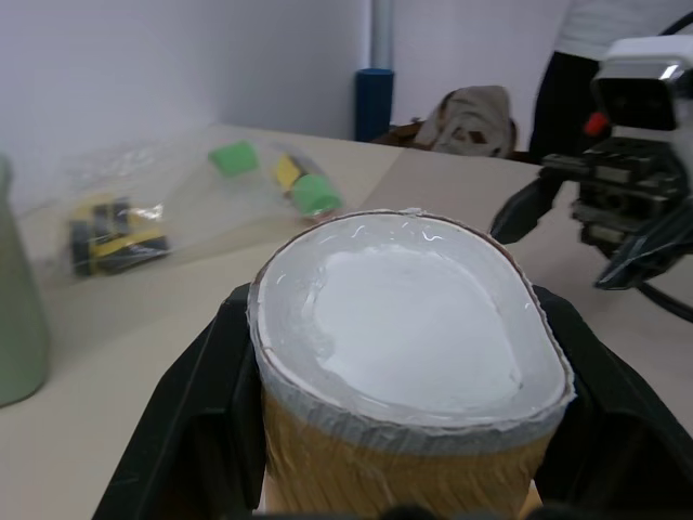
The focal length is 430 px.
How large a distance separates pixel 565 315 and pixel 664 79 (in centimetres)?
20.9

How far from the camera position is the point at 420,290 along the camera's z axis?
0.248 ft

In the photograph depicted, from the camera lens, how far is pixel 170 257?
461mm

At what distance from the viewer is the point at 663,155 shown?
0.760 feet

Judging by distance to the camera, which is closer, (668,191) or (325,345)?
(325,345)

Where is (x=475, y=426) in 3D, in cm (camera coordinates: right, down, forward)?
(1.7, 2.1, 5.4)

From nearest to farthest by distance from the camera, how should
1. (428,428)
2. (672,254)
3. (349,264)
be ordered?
(428,428), (349,264), (672,254)

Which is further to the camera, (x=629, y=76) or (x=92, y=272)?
(x=92, y=272)

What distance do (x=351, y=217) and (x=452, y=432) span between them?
1.80 inches

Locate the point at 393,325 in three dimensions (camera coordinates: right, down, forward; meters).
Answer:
(0.008, 0.010, 0.070)

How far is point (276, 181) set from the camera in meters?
0.543

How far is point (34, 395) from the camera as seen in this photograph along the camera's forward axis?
1.019 feet

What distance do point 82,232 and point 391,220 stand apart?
44.2 cm

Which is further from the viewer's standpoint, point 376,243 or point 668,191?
point 668,191

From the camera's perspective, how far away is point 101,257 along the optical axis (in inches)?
16.70

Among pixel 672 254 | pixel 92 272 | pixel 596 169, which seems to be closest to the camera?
pixel 672 254

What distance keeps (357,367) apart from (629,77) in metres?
0.247

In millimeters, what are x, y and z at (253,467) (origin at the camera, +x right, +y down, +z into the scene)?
(-14, 31, 64)

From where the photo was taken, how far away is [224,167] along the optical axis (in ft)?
1.820

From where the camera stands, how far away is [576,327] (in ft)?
0.229

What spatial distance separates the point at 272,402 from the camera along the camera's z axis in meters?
0.063

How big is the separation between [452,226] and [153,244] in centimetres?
42.6

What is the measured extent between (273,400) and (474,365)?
0.099ft
